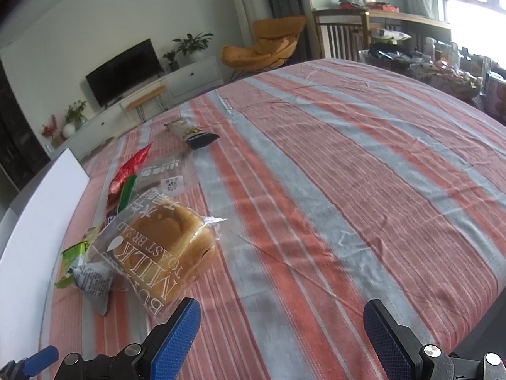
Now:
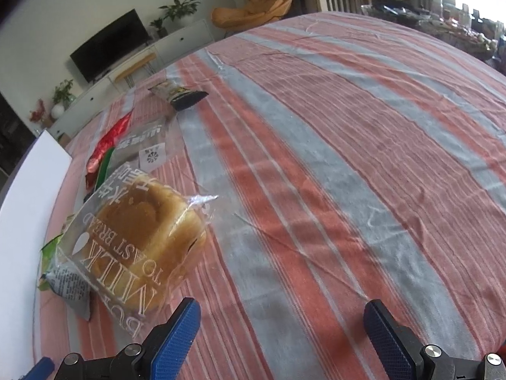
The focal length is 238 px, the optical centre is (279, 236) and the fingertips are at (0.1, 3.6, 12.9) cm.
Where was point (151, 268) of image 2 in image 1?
[175, 264]
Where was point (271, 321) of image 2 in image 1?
[262, 312]
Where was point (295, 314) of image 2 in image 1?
[280, 307]
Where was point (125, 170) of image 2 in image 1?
[153, 193]
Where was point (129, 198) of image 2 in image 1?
[158, 214]
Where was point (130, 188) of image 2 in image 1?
[159, 207]
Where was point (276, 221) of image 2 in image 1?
[269, 240]
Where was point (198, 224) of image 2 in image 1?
[210, 238]
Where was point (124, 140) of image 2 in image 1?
[146, 169]
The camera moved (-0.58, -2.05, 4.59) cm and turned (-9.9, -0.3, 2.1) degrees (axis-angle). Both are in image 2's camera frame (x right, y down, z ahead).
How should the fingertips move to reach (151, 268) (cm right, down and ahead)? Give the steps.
In image 1: (175, 264)
Lens distortion: significant, but it mostly cancels in the depth
With the camera's turn undone = (175, 264) rotated by (9.9, 0.3, -2.1) degrees = (178, 226)
Shift in y = 226 - 268 = -42 px
Pixels from centre = 226 - 236 = -10 px
Depth = (focal length × move down - pixels from centre × move ahead) / shift = (238 × (-2.05) - (-10) × 4.59) / (-42) = (-487.9 - (-45.9)) / (-42) = -442 / (-42) = 10.5 cm
Right of the camera ≈ -6.3 cm
Down from the camera ≈ 1.6 cm
From the fingertips = (right, down, depth) - fingertips = (-6.3, 1.6, 10.5) - (0.1, 3.6, 12.9) = (-6.4, -2.0, -2.4) cm
Between the fingers? no
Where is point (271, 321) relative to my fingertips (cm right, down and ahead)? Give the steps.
In image 1: (262, 312)
Lens distortion: small
With the camera's turn undone = (262, 312) rotated by (9.9, 0.3, -2.1) degrees = (266, 269)
Shift in y = 269 - 321 = -52 px
Pixels from centre = 269 - 236 = 33 px
Depth = (focal length × move down - pixels from centre × move ahead) / shift = (238 × (-2.05) - 33 × 4.59) / (-52) = (-487.9 - 151.47) / (-52) = -639.37 / (-52) = 12.3 cm
Right of the camera ≈ -0.4 cm
Down from the camera ≈ 4.6 cm
From the fingertips = (right, down, depth) - fingertips = (-0.4, 4.6, 12.3) - (0.1, 3.6, 12.9) = (-0.5, 1.0, -0.6) cm
Between the fingers? yes
